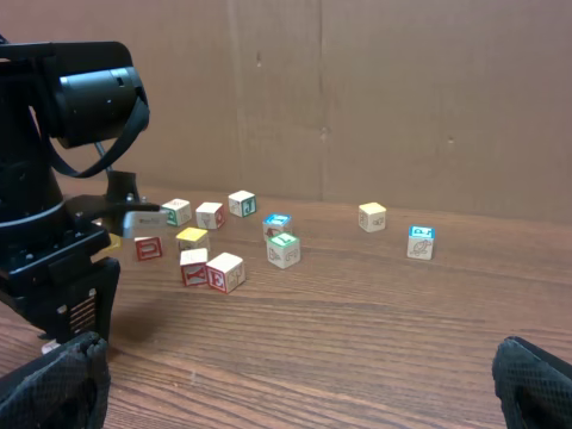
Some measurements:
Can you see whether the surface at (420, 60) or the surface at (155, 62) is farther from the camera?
I think the surface at (155, 62).
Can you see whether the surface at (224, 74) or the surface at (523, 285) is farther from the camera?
I think the surface at (224, 74).
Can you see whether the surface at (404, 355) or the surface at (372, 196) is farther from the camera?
I think the surface at (372, 196).
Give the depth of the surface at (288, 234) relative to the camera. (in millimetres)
Around 476 millimeters.
